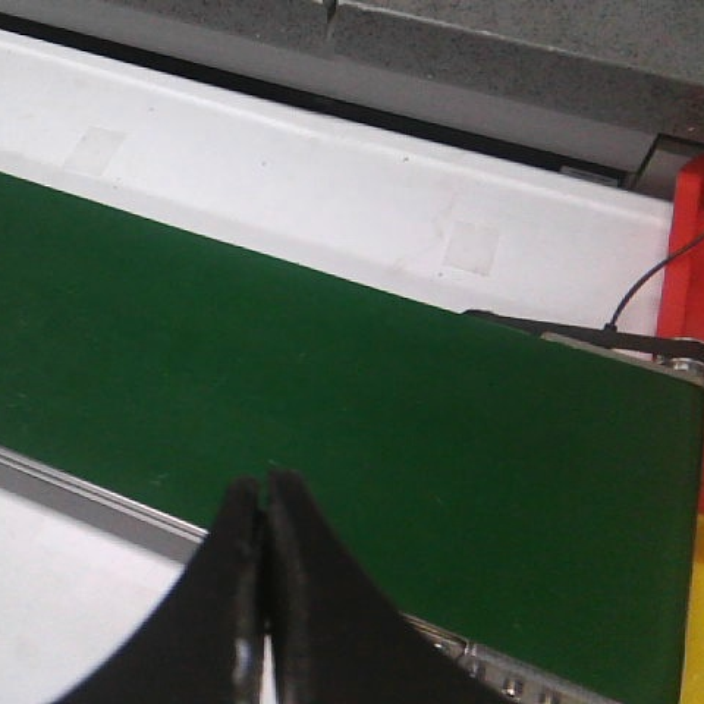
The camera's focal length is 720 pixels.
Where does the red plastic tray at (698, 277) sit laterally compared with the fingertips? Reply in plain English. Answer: 26.6 cm to the right to line up with the red plastic tray at (698, 277).
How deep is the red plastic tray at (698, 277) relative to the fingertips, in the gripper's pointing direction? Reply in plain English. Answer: 33.9 cm.
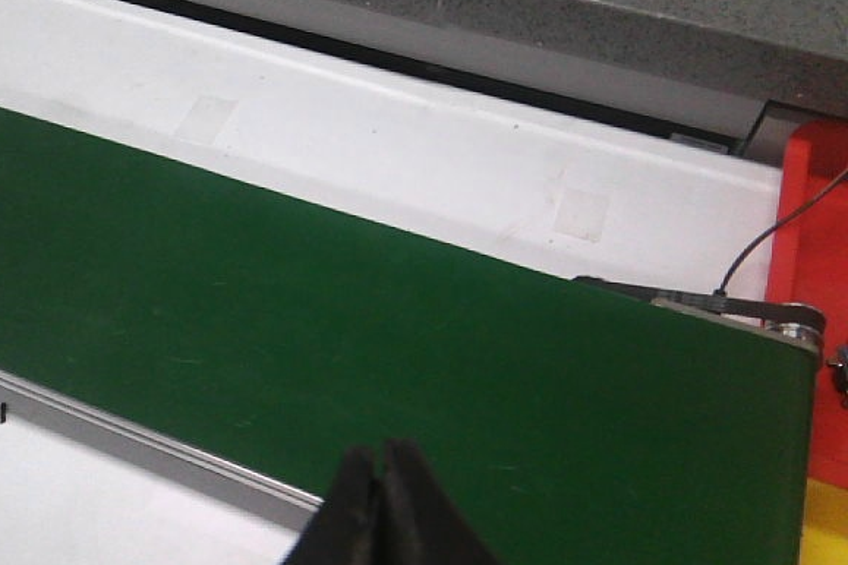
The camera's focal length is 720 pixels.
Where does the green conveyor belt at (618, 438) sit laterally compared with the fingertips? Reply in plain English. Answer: 10.2 cm to the right to line up with the green conveyor belt at (618, 438).
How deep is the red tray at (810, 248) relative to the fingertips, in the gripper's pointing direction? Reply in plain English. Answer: 33.6 cm.
